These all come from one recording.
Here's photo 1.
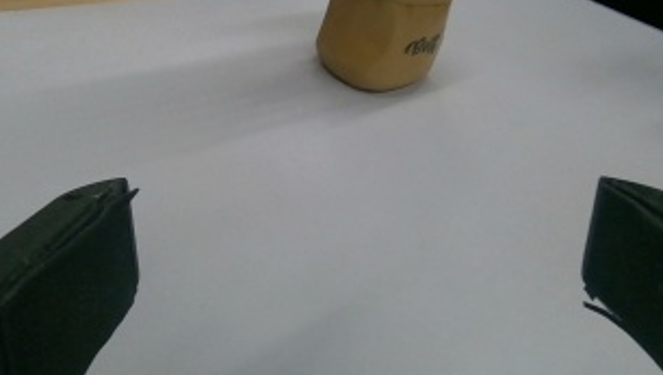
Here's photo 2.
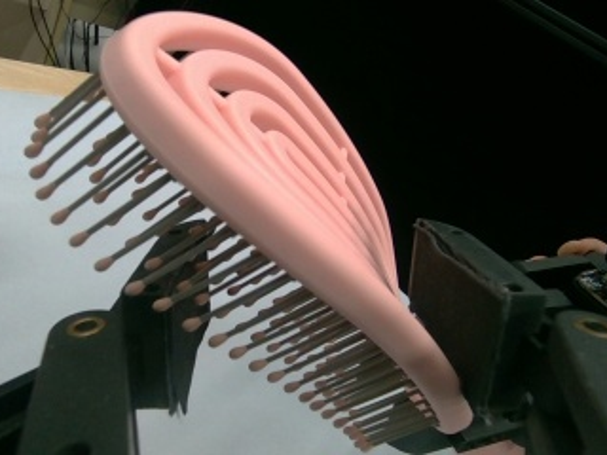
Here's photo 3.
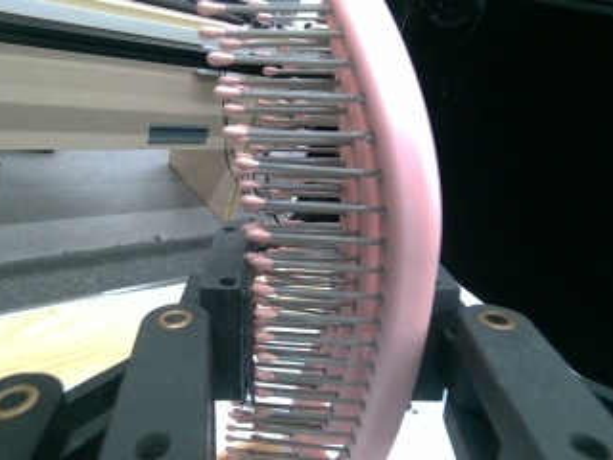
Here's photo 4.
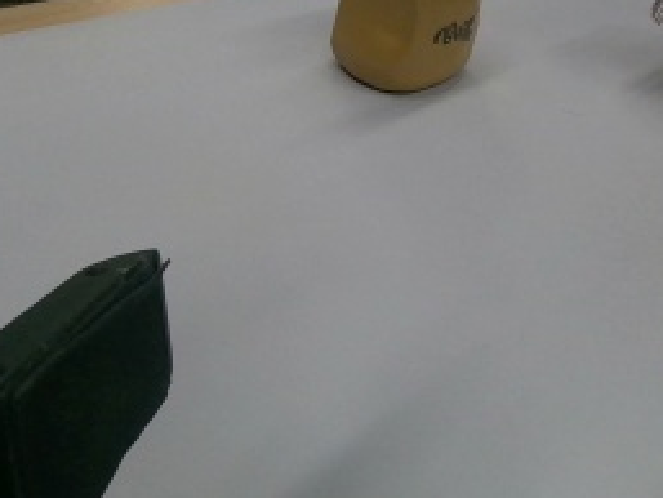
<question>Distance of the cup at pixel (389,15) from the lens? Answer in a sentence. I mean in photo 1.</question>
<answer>Seen from the camera, the cup at pixel (389,15) lies at a depth of 0.272 m.</answer>
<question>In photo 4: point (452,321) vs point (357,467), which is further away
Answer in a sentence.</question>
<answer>Comparing how far point (452,321) and point (357,467) are from the camera, the farther is point (452,321).</answer>
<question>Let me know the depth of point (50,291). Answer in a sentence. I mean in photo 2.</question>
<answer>The estimated depth of point (50,291) from the camera is 0.207 m.</answer>
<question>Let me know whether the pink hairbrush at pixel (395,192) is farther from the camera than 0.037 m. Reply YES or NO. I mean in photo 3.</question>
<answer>YES</answer>
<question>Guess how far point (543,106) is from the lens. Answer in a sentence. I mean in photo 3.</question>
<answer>Judging by eye, point (543,106) is 1.094 m from the camera.</answer>
